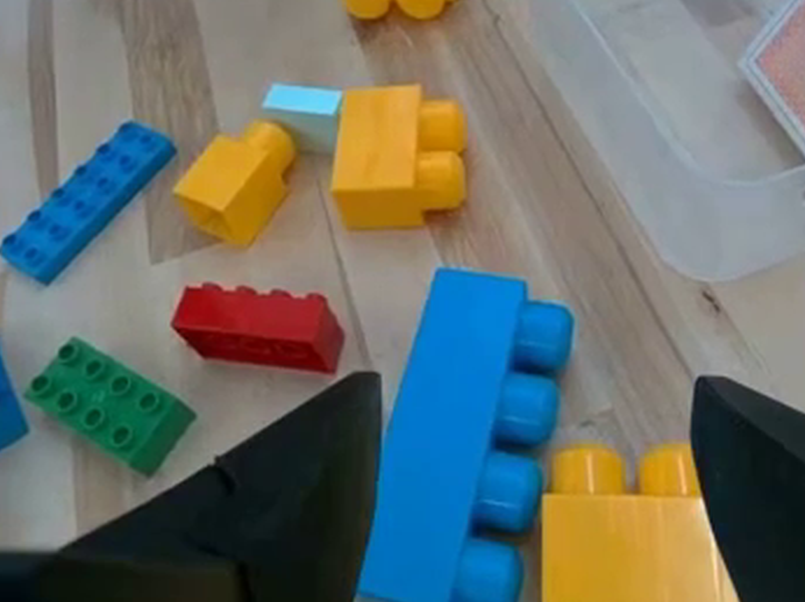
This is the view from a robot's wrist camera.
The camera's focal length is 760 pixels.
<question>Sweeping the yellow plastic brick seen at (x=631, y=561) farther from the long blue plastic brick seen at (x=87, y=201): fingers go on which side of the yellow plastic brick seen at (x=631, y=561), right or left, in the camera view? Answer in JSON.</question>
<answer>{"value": "left"}</answer>
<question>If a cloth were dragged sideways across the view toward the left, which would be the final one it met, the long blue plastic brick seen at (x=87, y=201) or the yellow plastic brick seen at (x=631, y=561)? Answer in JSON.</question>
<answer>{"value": "the long blue plastic brick"}</answer>
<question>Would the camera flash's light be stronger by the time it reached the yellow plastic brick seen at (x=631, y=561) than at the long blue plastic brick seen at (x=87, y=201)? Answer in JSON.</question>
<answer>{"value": "yes"}</answer>
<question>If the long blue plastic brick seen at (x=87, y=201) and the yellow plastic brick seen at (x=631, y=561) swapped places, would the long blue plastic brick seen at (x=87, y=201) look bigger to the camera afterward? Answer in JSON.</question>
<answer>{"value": "yes"}</answer>
